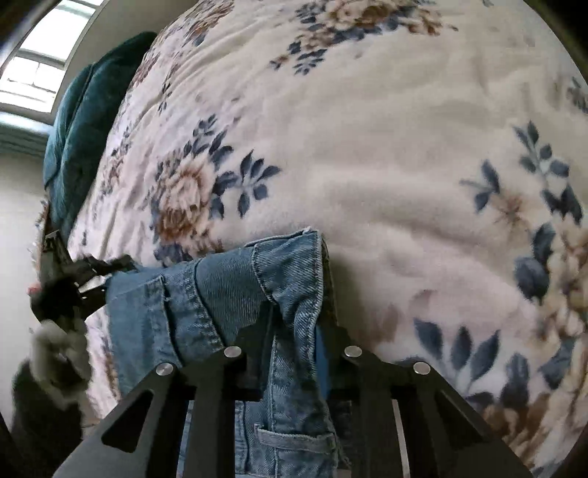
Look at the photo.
- I want to know how far the point at column 190, row 172 is from the camera. [m] A rough figure will do. Leave out the unit.
= 0.23
- The point at column 369, row 361 and the point at column 366, row 346: which one is nearer to the camera?
= point at column 369, row 361
- Depth of the point at column 456, row 221 from the viewer (m)? A rough figure will do. Leave out the unit.
= 0.10
- how far is it the point at column 262, row 340 to the point at column 461, row 340
[m] A rough figure will do. Leave out the unit.
= 0.11
- Estimate how far from the lens the point at column 461, row 340 is. [m] A rough figure will do. Leave out the unit.
= 0.09
- Compare the depth of the point at column 262, row 340 and the point at column 341, row 250. Which is farther?
= point at column 341, row 250
